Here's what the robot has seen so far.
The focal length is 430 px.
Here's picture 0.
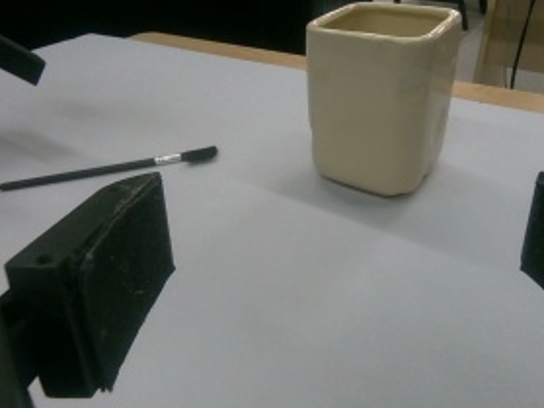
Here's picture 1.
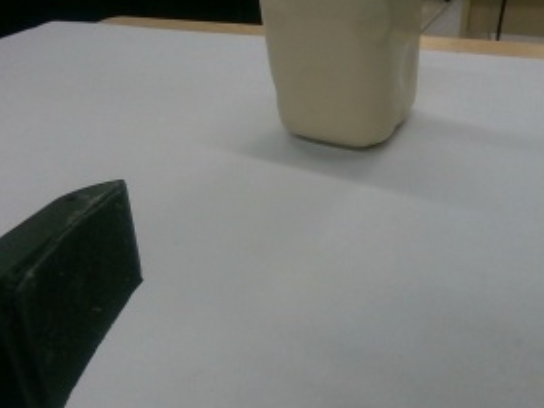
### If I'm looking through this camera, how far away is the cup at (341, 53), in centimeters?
approximately 23.4 cm

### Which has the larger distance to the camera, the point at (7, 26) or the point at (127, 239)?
the point at (7, 26)

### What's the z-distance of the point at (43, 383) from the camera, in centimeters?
approximately 6.4 cm

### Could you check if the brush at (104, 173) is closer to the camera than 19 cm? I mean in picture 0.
no

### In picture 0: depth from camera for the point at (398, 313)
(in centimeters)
approximately 21.0 cm

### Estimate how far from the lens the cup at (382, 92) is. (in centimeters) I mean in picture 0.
approximately 24.1 cm

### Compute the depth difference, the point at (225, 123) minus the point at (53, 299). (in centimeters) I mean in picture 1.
approximately 26.7 cm

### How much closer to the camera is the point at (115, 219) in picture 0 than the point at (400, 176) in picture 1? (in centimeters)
16.7 cm

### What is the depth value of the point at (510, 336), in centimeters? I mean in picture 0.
approximately 18.9 cm

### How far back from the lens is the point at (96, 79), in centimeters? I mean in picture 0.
approximately 53.5 cm

